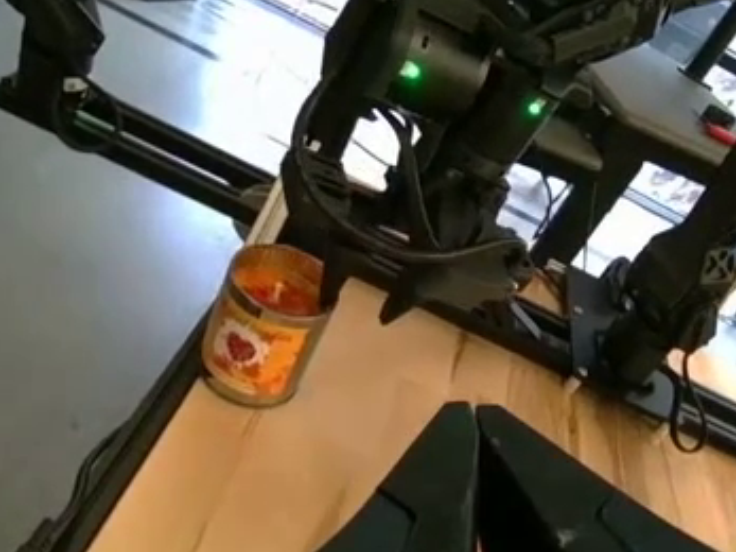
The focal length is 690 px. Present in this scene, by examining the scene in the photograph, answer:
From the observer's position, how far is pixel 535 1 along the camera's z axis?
36.1 centimetres

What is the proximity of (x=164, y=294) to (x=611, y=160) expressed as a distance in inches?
45.89

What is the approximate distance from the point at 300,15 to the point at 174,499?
3.546 meters

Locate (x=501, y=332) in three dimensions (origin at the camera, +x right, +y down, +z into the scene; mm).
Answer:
(131, 55, 655)

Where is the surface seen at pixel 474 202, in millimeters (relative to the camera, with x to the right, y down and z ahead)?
(65, -44, 411)

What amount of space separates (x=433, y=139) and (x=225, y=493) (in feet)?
0.818

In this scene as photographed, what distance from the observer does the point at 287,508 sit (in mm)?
432

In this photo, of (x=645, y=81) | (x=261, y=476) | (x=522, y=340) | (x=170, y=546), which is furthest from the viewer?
(x=645, y=81)

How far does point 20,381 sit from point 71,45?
1016 mm

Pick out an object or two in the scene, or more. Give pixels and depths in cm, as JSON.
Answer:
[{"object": "orange candle jar", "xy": [264, 325], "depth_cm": 44.5}]

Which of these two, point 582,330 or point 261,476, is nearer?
point 261,476

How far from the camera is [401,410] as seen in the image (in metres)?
0.541

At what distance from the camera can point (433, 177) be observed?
0.408m

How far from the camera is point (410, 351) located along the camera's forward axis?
602 millimetres

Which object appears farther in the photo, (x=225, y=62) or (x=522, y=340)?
(x=225, y=62)

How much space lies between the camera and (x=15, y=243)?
67.04 inches

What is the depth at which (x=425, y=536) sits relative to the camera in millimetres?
62

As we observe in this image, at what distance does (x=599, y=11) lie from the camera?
0.350 meters
